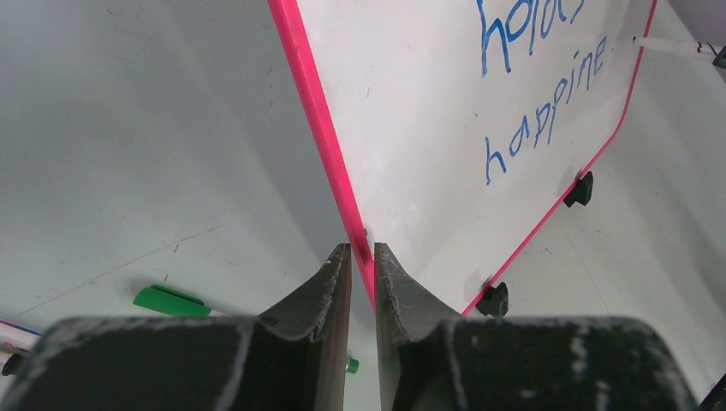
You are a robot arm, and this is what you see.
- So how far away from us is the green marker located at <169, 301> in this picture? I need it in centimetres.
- approximately 24.2 centimetres
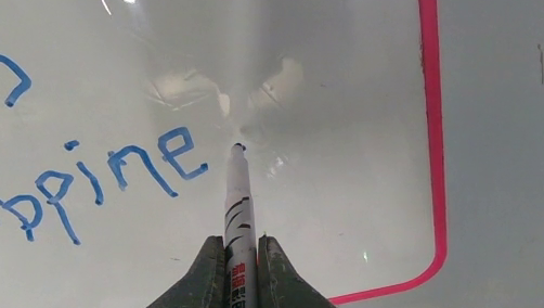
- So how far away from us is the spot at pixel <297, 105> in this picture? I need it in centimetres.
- approximately 19.3 centimetres
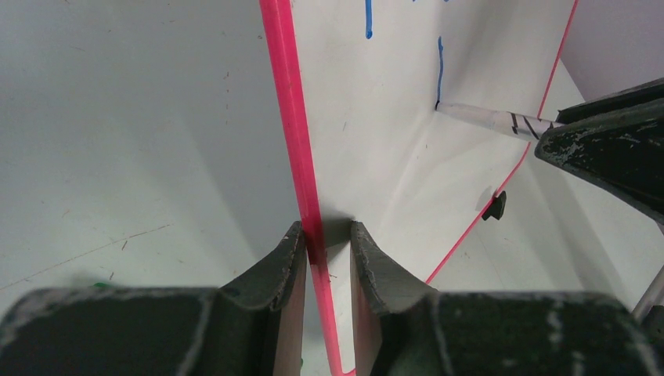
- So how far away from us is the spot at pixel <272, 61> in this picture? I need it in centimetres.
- approximately 9.4 centimetres
